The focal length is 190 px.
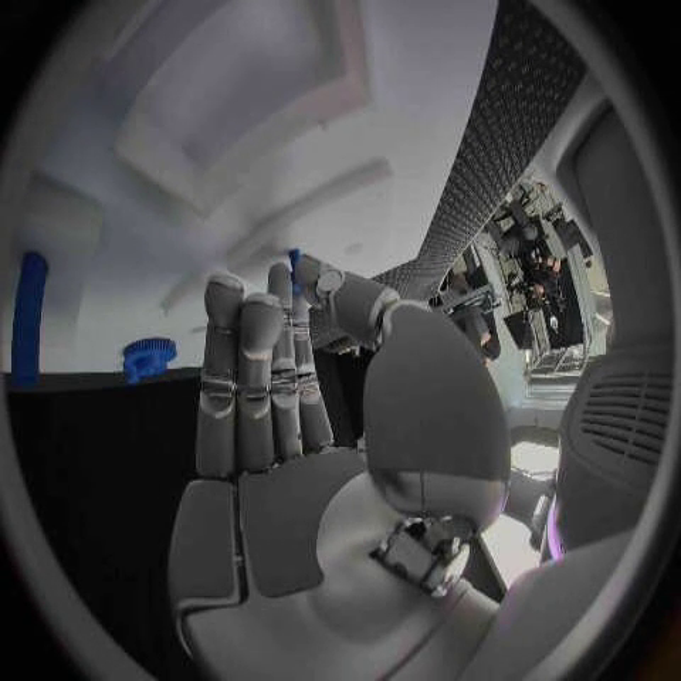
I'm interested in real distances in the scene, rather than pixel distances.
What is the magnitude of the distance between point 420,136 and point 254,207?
0.092m

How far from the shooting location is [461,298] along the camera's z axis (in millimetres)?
1072

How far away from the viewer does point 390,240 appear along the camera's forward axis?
16.8 centimetres

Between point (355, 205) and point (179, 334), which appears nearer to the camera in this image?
point (355, 205)

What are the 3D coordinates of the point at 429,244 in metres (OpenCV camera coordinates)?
(0.122, -0.098, 0.217)

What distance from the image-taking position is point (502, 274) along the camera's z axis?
194.5cm

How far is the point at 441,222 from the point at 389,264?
7.6cm

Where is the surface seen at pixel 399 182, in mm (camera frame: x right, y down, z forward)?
(41, -79, 100)

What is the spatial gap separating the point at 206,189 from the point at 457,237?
11.25 inches

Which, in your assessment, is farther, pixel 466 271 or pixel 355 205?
pixel 466 271

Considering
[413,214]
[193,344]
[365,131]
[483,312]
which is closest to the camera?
[365,131]

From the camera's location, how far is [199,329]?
0.176 metres

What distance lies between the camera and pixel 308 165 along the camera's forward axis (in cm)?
7.3

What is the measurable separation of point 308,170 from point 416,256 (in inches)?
7.84

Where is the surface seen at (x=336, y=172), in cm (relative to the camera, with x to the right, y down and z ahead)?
(0.1, -6.7, 8.2)

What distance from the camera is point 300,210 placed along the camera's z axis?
0.094m

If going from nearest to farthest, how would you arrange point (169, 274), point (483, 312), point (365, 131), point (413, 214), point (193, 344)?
point (365, 131) → point (169, 274) → point (413, 214) → point (193, 344) → point (483, 312)

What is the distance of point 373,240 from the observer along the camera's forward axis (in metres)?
0.154

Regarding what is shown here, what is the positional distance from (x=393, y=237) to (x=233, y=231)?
13.7 centimetres

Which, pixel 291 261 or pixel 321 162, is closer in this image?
pixel 321 162

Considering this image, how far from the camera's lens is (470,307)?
1.153 meters

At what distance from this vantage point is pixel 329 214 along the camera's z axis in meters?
0.103

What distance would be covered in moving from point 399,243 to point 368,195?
3.66 inches
